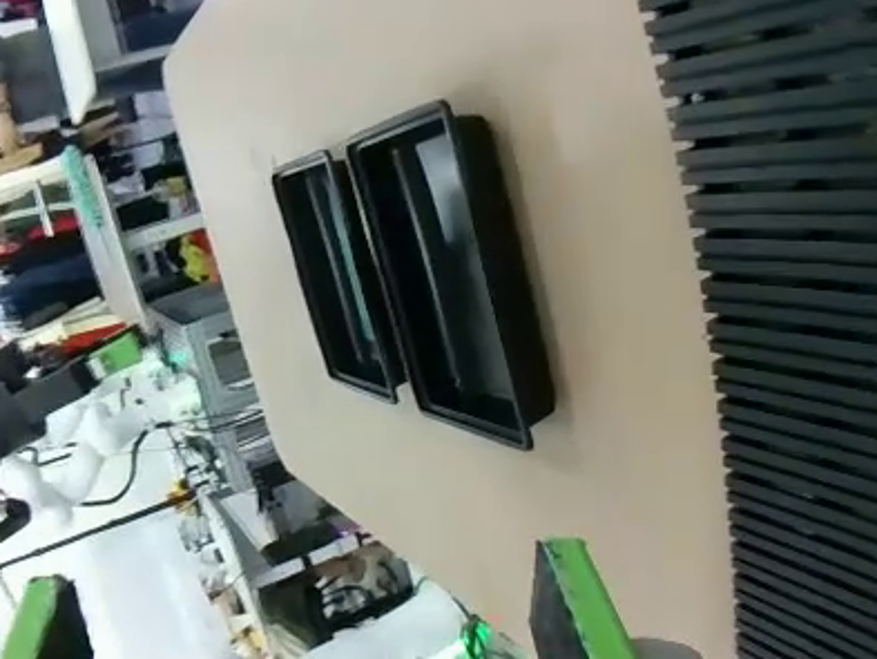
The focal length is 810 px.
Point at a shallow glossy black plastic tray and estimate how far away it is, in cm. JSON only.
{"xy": [425, 168], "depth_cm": 48.2}
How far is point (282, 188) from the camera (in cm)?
65.8
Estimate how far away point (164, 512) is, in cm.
292.4
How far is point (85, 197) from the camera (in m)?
2.545
